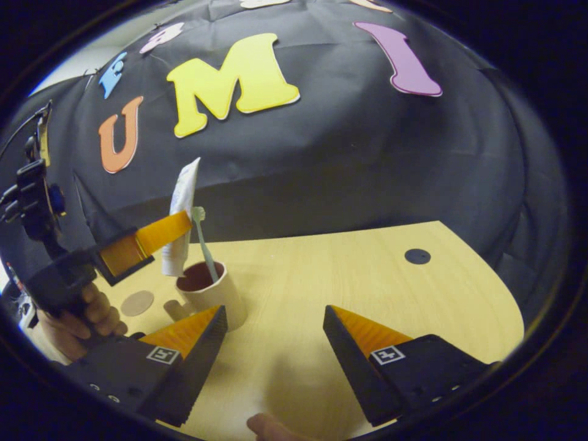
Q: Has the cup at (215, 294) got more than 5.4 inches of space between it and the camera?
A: Yes.
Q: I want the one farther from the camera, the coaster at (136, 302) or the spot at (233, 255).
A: spot at (233, 255)
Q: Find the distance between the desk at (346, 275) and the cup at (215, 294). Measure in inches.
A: 8
